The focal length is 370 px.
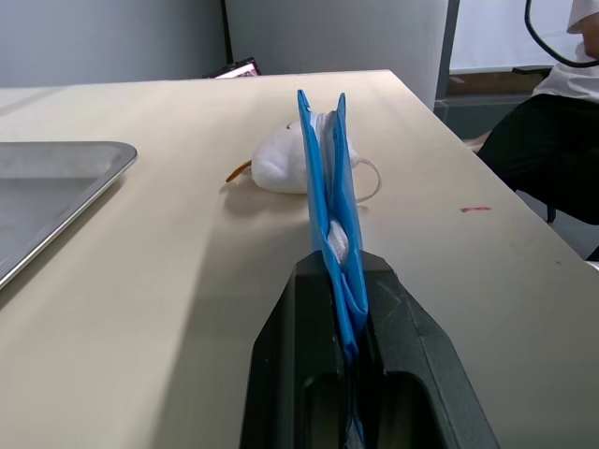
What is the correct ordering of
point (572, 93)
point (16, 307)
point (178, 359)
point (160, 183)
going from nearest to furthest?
point (178, 359) < point (16, 307) < point (160, 183) < point (572, 93)

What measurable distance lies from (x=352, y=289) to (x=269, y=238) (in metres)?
0.158

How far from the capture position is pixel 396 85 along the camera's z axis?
1.813 ft

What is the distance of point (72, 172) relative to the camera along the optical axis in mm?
329

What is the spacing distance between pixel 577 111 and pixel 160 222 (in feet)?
3.512

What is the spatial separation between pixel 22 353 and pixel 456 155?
0.327 metres

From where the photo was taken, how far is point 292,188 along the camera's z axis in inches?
9.99

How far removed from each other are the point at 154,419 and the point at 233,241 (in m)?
0.111

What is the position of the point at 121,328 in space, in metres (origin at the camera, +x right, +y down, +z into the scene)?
(-0.084, 0.050, 0.173)

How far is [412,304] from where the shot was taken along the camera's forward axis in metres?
0.069

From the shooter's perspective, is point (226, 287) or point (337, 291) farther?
point (226, 287)

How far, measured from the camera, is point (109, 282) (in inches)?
7.95

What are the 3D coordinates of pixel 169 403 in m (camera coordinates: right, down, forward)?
(-0.049, 0.068, 0.138)

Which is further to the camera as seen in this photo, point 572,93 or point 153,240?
point 572,93

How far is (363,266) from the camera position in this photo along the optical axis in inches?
3.07

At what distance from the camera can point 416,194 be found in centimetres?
26.6

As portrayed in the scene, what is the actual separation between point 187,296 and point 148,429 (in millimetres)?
67

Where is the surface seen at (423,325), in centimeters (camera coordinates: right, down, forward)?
(2.2, 1.8, 6.5)

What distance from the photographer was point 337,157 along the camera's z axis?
0.103 m

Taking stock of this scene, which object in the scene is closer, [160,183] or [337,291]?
[337,291]

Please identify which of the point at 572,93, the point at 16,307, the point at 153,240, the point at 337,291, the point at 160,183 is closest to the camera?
the point at 337,291

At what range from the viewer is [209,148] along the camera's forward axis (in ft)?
1.190

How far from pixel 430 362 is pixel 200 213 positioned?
0.721ft
